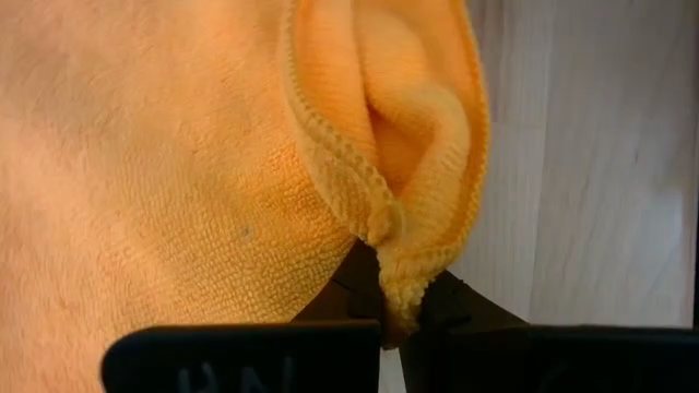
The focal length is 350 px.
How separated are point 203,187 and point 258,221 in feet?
0.07

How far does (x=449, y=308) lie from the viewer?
6.5cm

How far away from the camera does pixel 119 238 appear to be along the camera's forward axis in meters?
0.11

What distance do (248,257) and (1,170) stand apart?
91 mm

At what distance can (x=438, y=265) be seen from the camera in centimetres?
8.1

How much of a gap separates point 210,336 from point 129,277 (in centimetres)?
9.4

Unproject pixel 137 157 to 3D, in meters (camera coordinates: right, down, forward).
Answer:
(-0.068, -0.013, 0.110)

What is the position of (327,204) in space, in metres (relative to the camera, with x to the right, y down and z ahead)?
(-0.007, 0.001, 0.101)

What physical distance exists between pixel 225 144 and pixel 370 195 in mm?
51

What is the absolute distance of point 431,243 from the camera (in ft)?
0.28

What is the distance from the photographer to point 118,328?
4.42 inches

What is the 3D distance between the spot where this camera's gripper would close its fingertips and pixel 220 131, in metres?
0.07

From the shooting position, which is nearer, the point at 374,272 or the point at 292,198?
the point at 374,272

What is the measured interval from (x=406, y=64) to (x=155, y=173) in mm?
82

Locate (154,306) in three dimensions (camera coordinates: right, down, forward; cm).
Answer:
(-6.2, 3.3, 10.9)

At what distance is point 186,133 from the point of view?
11.0 centimetres

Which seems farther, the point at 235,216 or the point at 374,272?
the point at 235,216

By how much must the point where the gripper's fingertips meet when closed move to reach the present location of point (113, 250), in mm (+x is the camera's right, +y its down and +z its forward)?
(-86, -3, 1)

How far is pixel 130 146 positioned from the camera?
111 mm

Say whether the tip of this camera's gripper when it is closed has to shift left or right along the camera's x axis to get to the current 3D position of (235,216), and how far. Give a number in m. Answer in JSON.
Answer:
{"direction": "left", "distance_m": 0.046}

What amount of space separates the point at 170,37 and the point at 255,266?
0.08 meters

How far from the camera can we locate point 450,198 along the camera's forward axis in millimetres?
90

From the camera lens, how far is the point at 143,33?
0.11 metres
